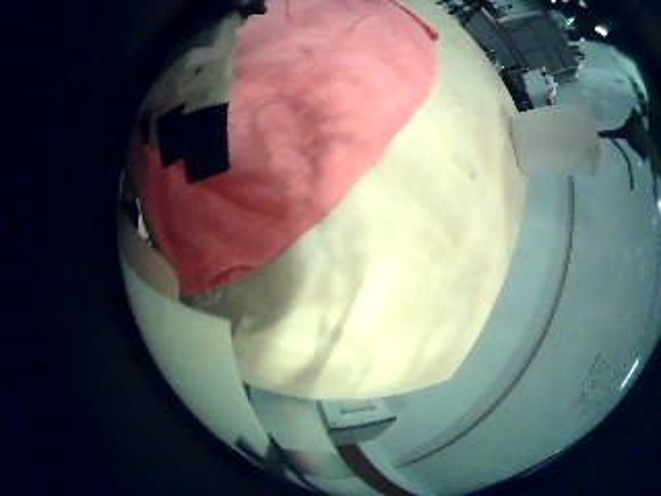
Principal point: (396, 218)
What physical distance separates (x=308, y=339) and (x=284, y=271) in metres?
0.07

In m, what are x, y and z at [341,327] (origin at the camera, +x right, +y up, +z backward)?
(-0.049, -0.097, -0.116)

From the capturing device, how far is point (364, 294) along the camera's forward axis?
4.96 inches

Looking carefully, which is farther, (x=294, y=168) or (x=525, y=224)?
(x=525, y=224)

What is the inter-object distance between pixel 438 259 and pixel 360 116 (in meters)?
0.16

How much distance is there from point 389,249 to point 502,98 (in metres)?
0.46

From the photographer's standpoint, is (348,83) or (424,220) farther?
(424,220)

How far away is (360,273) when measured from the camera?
0.12 meters

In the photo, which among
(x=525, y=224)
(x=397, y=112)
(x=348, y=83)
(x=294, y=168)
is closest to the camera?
(x=294, y=168)

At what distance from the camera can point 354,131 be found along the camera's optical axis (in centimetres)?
10.4

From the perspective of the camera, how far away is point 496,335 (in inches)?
19.18

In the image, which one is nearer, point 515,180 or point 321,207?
point 321,207

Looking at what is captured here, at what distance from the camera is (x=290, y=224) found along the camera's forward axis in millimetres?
79

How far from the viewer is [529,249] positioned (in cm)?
57.2

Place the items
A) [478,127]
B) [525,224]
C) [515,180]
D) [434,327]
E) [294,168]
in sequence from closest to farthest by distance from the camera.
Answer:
1. [294,168]
2. [434,327]
3. [478,127]
4. [515,180]
5. [525,224]

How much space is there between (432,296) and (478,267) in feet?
0.33

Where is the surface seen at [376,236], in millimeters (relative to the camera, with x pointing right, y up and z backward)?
(-17, -15, -129)

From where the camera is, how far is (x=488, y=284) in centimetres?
25.5

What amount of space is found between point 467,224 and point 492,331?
2.202 ft

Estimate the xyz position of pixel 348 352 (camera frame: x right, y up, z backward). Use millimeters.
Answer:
(-48, -133, -119)

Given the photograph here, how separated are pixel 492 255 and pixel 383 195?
0.24m

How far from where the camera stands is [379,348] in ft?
0.45

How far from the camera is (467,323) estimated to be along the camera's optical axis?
9.11 inches
